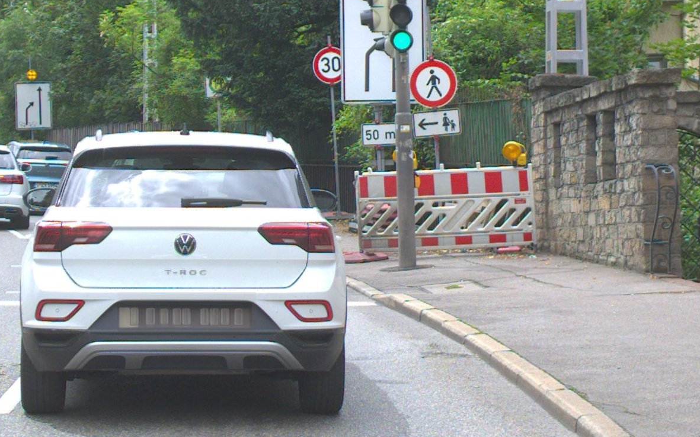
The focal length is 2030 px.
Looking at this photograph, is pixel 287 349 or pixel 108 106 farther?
pixel 108 106

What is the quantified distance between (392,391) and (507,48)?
17.8 metres

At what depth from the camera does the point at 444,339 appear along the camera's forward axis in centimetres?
1614

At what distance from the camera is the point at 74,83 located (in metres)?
69.0

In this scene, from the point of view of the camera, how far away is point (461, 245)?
78.8ft

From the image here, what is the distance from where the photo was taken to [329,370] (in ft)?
33.4

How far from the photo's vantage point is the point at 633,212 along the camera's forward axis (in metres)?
20.8

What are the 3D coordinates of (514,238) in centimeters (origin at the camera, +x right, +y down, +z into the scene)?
(192, 23, 2384)

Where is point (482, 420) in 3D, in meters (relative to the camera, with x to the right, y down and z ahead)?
(0.75, 1.13, 11.51)

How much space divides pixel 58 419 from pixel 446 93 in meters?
15.1

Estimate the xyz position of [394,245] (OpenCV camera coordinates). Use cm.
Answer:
(53, 32, 2426)

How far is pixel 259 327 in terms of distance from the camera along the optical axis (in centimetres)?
1010

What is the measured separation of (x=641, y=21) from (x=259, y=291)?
21.4 meters

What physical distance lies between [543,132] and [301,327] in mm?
15156

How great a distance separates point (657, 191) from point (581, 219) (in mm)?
3008

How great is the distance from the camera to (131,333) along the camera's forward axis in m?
10.1

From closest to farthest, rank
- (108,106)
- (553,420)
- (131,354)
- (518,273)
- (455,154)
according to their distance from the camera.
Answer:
(131,354) → (553,420) → (518,273) → (455,154) → (108,106)

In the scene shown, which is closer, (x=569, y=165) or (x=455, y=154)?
(x=569, y=165)

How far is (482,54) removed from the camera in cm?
3022

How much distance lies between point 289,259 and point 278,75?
2902cm

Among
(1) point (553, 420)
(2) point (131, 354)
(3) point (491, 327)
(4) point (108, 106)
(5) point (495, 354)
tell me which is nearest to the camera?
(2) point (131, 354)

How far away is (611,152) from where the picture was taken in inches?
863

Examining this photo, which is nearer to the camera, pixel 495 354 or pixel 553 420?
pixel 553 420
